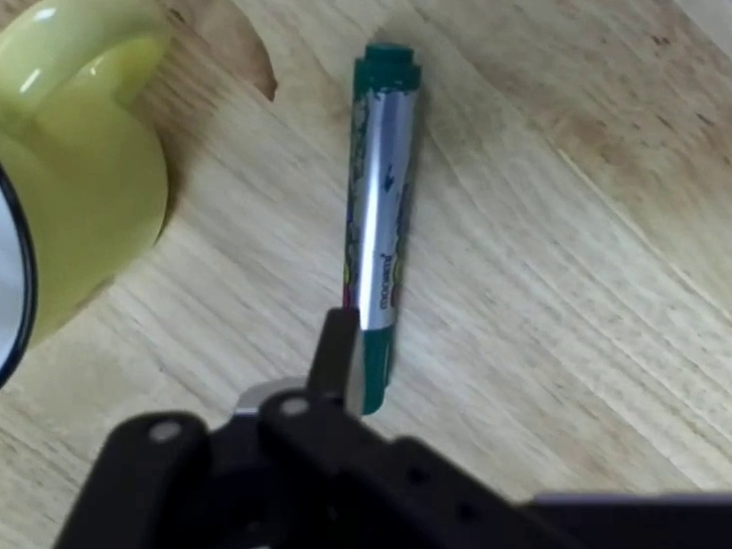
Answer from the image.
Q: Which object has the greater depth, the yellow cup seen at (93, 178) or the light wooden table seen at (632, 267)?
A: the light wooden table
Q: Which object has the greater depth, the marker seen at (381, 206) or the surface at (81, 383)?
A: the surface at (81, 383)
Q: Which object has the greater depth, the surface at (631, 416) or the surface at (711, 5)?
A: the surface at (631, 416)
Q: Which object has the greater depth, the surface at (264, 35) or the surface at (503, 488)?
A: the surface at (503, 488)
Q: dist the surface at (631, 416) to the marker seen at (381, 206)? Measure in mm. Roughly is fine. Spell it out.
A: one hundred fourteen millimetres
Q: Checking: how far is the surface at (458, 372) from my camera right now? Measure in mm. Roughly is fine. Spell it out.
A: two hundred fifty millimetres
Q: What's the distance from my viewpoint to the surface at (477, 211)? Measure in mm. Roughly is fine. Spell it out.
A: two hundred thirty millimetres
